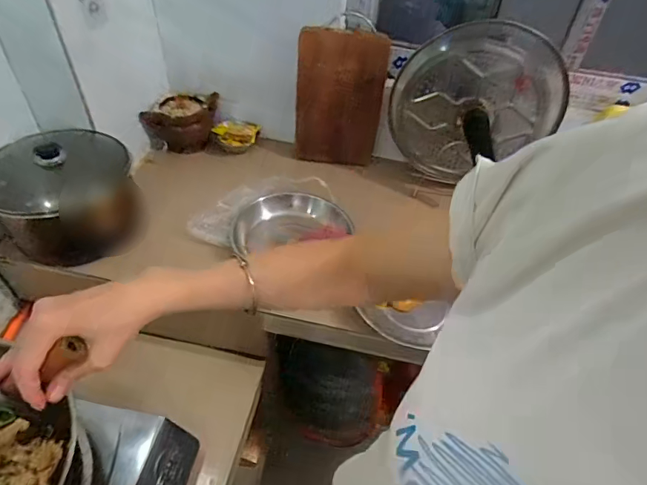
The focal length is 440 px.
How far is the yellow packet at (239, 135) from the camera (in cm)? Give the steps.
Opposite edges: (212, 131), (259, 131)
True size ≈ 10.9 cm
Apparent size = 259 - 212 = 47 px
Depth = focal length * true size / apparent size = 440 * 10.9 / 47 = 102.0 cm
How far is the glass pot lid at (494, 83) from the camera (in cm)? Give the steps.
Opposite edges: (391, 136), (560, 51)
True size ≈ 36.7 cm
Apparent size = sqrt((560 - 391)^2 + (136 - 51)^2) = 189 px
Depth = focal length * true size / apparent size = 440 * 36.7 / 189 = 85.4 cm
